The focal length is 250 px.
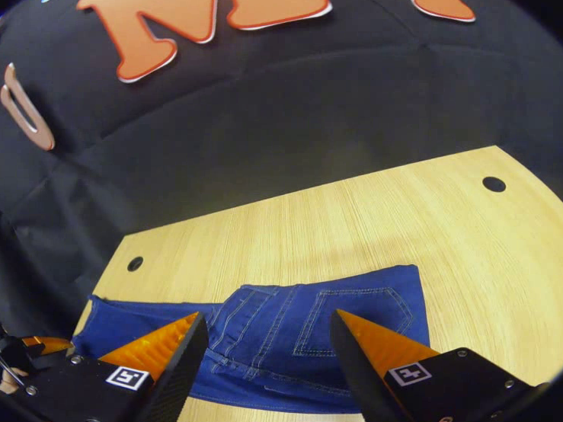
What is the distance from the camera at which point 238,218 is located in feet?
1.79

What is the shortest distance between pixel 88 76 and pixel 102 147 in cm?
19.0

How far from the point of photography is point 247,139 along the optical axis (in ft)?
1.43

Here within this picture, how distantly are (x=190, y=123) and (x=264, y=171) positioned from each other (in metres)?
0.19

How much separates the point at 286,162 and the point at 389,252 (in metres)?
0.28

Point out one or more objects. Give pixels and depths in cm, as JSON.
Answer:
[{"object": "table", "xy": [382, 238], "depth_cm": 39.4}]

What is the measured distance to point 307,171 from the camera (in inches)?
19.73

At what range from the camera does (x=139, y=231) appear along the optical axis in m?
0.64

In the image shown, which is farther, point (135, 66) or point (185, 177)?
point (185, 177)

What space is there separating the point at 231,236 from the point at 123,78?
427mm

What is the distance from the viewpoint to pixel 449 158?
1.501 ft

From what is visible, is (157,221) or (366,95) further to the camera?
(157,221)

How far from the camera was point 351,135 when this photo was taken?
43.4 centimetres

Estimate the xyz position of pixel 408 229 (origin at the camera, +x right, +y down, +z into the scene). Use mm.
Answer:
(224, 36, 386)

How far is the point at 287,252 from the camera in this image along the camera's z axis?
0.44 m

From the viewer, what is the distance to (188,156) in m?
0.45

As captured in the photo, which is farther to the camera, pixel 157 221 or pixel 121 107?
pixel 157 221

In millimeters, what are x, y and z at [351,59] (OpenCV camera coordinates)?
(121, -279, 315)
